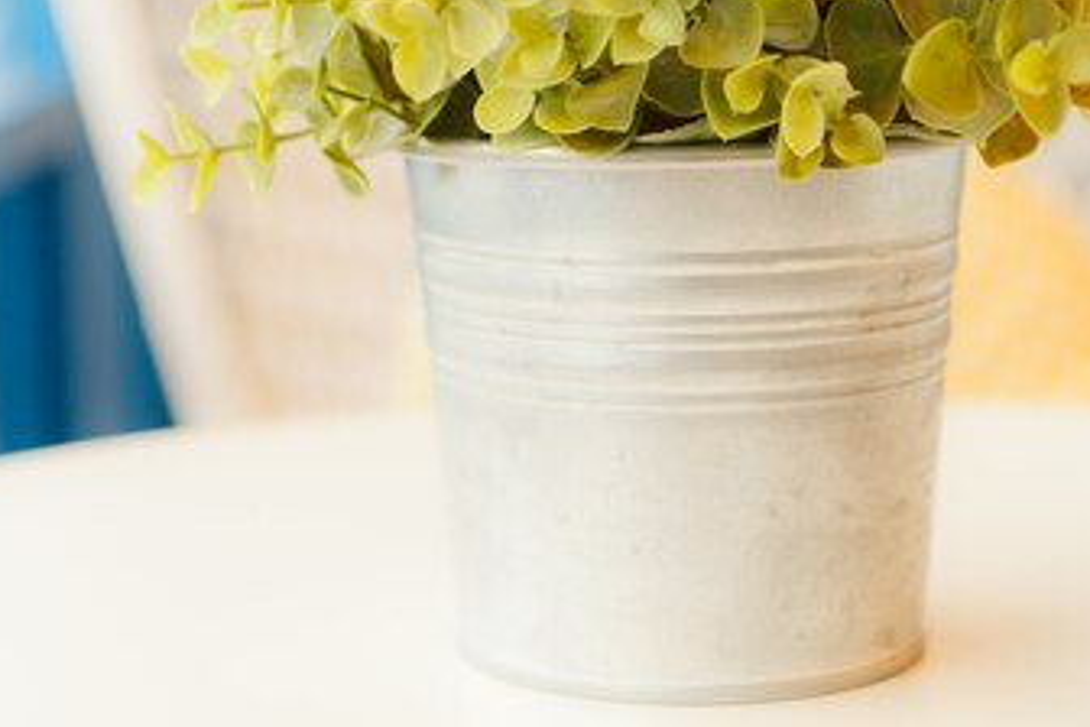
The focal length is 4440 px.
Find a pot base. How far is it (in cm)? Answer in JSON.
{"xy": [705, 689], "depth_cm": 99.3}
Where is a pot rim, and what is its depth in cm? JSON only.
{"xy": [666, 157], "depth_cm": 97.8}
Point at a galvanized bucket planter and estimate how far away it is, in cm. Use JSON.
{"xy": [689, 410], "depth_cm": 98.2}
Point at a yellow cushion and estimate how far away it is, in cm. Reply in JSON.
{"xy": [1049, 306], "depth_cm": 173.4}
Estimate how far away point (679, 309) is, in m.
0.98
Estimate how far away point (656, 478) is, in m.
0.98
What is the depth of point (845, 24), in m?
0.97
